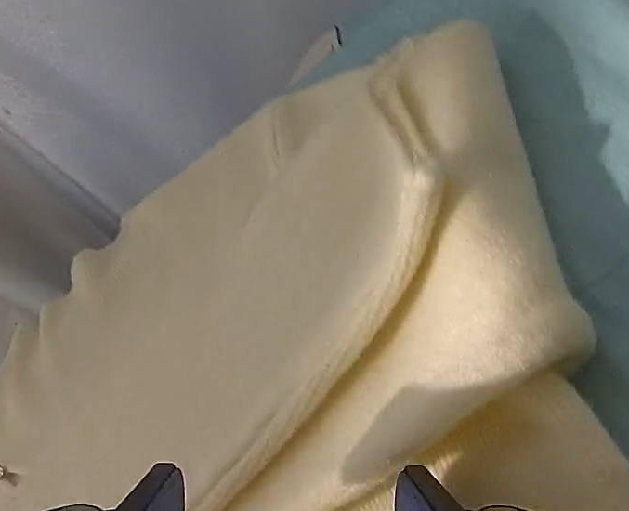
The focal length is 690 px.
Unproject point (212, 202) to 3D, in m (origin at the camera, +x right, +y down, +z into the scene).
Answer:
(-0.046, -0.025, 0.314)

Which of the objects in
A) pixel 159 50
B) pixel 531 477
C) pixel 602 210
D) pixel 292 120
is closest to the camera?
pixel 531 477

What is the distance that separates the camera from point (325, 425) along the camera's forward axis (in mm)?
185

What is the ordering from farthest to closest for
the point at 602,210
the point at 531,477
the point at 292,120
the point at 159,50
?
the point at 159,50 > the point at 292,120 > the point at 602,210 > the point at 531,477

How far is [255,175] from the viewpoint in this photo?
0.30 m

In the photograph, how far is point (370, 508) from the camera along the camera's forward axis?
0.573ft

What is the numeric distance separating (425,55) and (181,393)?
149 millimetres

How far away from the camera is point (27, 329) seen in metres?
0.41

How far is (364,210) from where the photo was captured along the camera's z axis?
21.2 centimetres

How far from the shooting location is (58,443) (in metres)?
0.32

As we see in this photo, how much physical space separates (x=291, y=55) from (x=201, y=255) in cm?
19.1

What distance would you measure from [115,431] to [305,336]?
0.12 m

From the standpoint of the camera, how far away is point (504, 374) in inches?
5.95

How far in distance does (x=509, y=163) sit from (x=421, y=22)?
11.2 centimetres

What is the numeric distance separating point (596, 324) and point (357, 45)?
187mm

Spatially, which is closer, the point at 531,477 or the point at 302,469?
the point at 531,477

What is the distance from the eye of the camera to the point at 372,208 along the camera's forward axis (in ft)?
0.68

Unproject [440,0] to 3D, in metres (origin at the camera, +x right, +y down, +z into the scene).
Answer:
(0.053, -0.107, 0.272)

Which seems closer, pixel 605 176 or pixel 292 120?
pixel 605 176

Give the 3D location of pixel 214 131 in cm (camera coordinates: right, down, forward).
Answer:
(-6.6, -8.3, 45.2)

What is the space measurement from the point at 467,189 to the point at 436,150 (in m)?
0.02

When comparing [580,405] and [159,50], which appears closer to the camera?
[580,405]

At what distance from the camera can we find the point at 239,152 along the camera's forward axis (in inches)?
12.45
